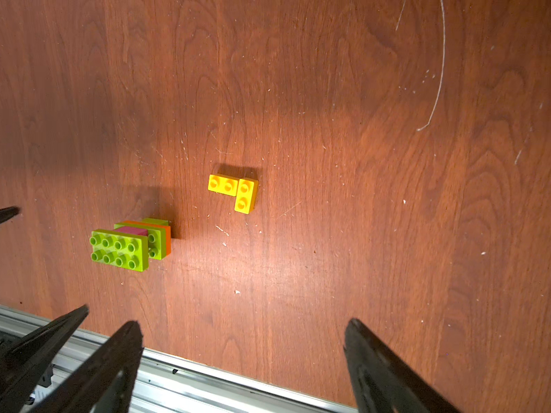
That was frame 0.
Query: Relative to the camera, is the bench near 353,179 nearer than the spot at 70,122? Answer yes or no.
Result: Yes.
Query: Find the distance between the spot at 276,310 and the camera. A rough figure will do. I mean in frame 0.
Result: 27 cm.
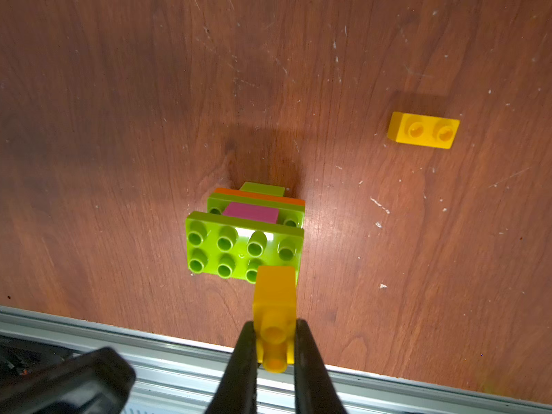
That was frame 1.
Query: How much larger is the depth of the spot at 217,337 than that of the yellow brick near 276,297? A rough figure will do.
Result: It's 17 cm deeper.
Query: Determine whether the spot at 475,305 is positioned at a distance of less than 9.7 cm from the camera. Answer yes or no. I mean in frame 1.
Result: No.
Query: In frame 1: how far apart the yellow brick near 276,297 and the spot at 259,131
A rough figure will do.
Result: Around 12 cm.
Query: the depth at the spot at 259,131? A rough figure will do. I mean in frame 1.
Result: Estimated at 17 cm.
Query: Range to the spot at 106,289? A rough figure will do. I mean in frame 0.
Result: 31 cm from the camera.
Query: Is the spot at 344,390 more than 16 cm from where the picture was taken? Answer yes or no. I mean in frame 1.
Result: Yes.
